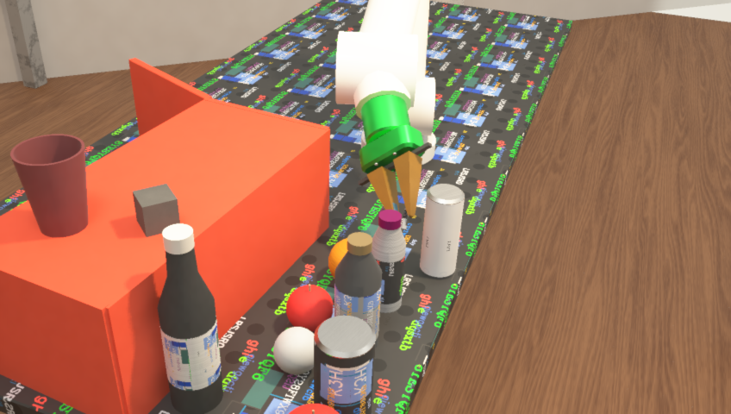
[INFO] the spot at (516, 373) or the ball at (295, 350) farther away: The spot at (516, 373)
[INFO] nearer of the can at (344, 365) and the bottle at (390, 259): The can
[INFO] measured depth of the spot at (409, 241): 1133 mm
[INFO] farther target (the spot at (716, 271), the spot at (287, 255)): The spot at (716, 271)
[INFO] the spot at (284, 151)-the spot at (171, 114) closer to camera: The spot at (284, 151)
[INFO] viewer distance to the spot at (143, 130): 1339 mm
